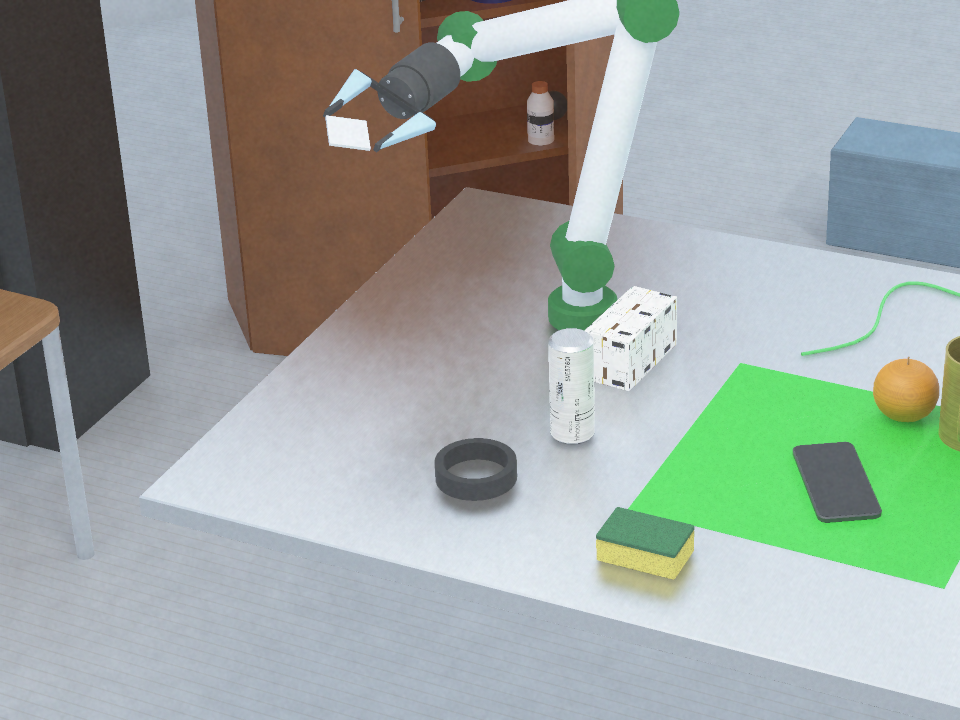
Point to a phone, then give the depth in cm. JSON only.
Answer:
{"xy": [836, 482], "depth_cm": 245.4}

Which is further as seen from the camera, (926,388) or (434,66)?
(434,66)

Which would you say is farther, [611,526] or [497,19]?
[497,19]

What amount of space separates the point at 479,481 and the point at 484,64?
620mm

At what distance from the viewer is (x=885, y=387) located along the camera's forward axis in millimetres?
2542

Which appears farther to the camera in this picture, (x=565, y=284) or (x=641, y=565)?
(x=565, y=284)

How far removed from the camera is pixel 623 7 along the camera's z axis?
2.57 meters

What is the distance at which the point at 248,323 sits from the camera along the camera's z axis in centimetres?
403.4

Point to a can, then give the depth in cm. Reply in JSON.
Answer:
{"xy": [571, 386], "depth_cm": 251.3}

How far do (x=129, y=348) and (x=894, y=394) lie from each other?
5.835ft

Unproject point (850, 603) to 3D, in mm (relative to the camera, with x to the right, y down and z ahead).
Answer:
(392, 258, 2274)

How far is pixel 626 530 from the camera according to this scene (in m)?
2.34

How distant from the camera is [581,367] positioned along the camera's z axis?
2.50 metres

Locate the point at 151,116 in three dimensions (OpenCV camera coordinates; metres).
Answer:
(-0.768, -0.569, 5.018)

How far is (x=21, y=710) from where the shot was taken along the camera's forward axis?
3.18 metres

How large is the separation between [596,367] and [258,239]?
138.8 cm

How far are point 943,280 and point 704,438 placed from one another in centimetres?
51.1

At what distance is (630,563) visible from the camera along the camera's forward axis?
2335 mm

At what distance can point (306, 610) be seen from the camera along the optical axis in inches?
132.34
